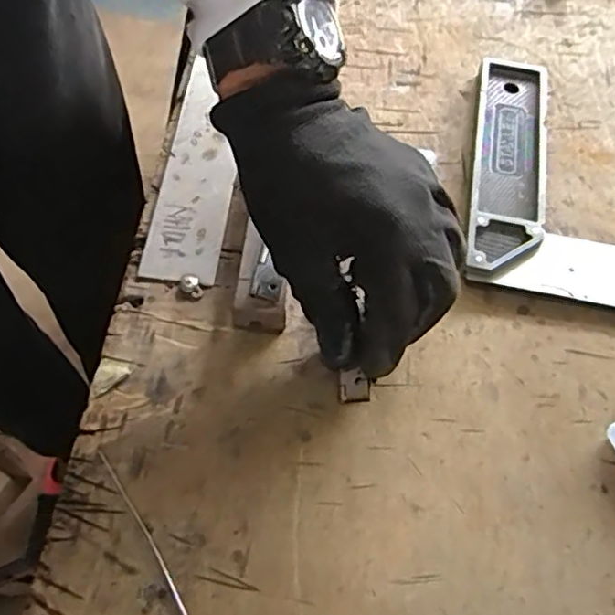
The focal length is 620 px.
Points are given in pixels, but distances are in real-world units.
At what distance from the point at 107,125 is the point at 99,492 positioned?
355 mm

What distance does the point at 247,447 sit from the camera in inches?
12.19

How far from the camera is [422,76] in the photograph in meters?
0.459

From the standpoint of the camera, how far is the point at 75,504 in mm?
291

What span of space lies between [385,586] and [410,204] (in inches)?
6.81

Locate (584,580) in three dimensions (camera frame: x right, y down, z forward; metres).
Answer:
(0.129, 0.128, 0.286)

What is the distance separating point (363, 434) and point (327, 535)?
0.054 m

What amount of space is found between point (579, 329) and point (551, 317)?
0.055ft

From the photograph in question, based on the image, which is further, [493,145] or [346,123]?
[493,145]

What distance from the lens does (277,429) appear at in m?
0.315

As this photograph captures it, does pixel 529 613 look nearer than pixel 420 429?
Yes

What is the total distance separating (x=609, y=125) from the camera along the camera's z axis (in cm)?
44.3

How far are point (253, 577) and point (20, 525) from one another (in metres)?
0.899

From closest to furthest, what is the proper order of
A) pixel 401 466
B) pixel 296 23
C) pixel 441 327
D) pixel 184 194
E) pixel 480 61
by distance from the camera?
1. pixel 296 23
2. pixel 401 466
3. pixel 441 327
4. pixel 184 194
5. pixel 480 61

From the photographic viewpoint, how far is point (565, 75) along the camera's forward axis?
0.466 meters

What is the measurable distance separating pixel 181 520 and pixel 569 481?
19.3cm

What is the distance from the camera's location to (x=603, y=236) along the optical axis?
0.392 meters

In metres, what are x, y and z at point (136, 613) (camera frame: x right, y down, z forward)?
(-0.076, 0.135, 0.268)

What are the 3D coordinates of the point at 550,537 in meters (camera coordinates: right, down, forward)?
(0.117, 0.111, 0.295)

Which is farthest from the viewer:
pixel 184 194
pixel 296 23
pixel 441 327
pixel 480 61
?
pixel 480 61

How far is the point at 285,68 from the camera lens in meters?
0.285

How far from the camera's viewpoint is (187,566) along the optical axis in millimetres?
279

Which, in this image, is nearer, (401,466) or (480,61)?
(401,466)
